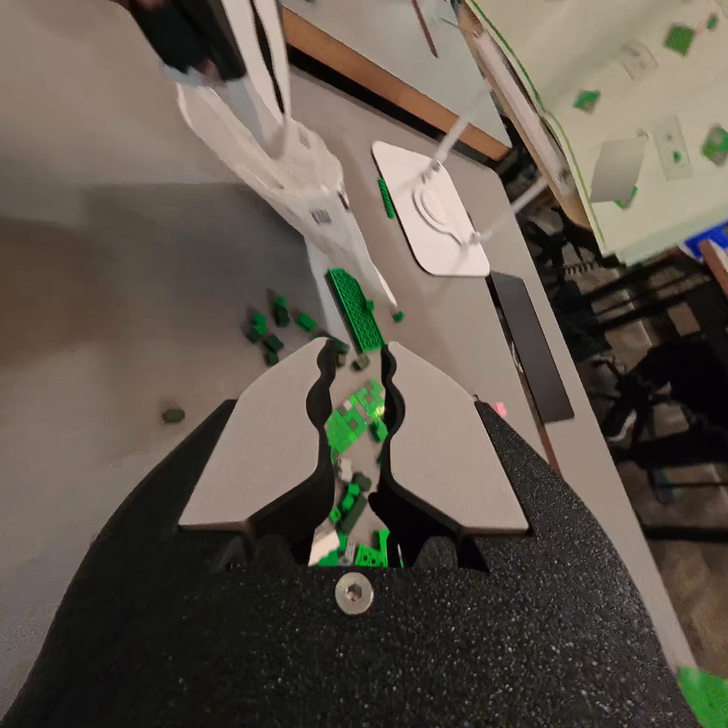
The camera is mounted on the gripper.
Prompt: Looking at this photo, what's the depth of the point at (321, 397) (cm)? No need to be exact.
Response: 10

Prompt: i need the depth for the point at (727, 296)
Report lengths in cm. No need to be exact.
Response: 120

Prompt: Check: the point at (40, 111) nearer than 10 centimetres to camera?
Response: no

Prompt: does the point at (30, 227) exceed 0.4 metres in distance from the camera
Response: no

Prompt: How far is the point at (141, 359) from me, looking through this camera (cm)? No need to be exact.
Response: 23

